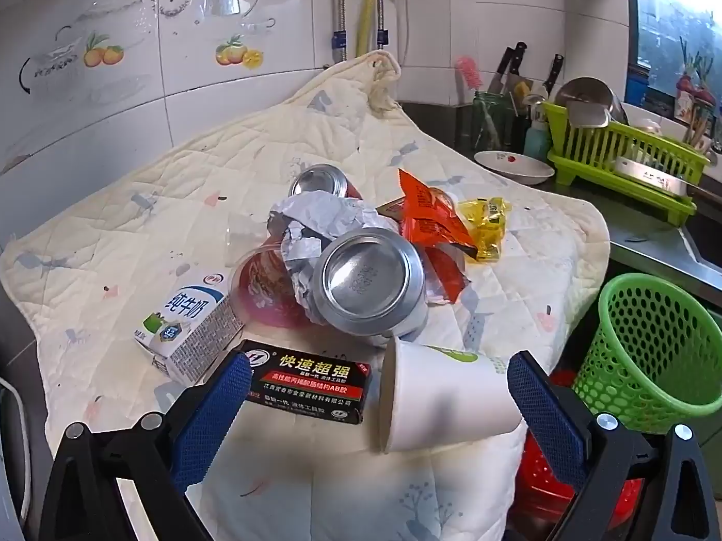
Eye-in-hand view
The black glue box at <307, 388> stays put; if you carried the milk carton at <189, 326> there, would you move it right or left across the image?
right
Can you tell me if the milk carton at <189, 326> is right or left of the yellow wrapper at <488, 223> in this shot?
left
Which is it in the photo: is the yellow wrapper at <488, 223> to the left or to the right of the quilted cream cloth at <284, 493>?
right
